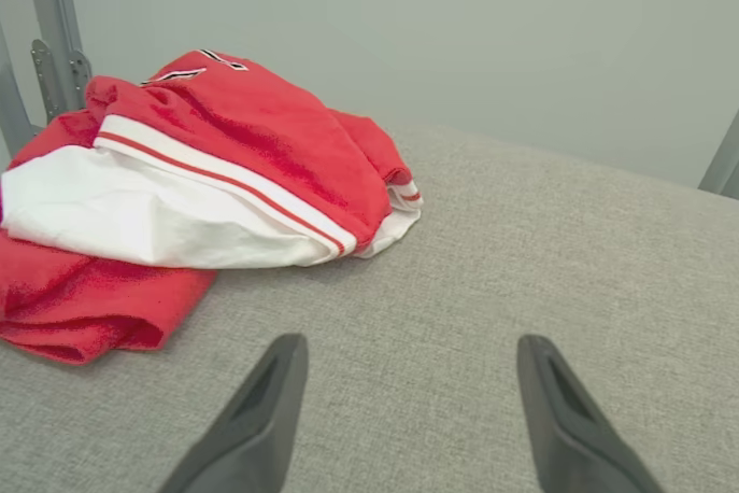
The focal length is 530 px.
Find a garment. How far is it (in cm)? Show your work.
Position in the image: (230, 177)
Endpoints: (52, 151), (408, 170)
Span in the image = √((408 - 52)² + (170 - 151)²) = 357 px
Real span ≈ 17.8 cm
Depth = focal length × real span / span in the image = 530 × 17.8 / 357 = 26.4 cm
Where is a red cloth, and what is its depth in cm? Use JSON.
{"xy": [73, 306], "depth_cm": 20.2}
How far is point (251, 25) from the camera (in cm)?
72.8
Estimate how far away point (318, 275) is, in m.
0.25
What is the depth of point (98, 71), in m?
0.84
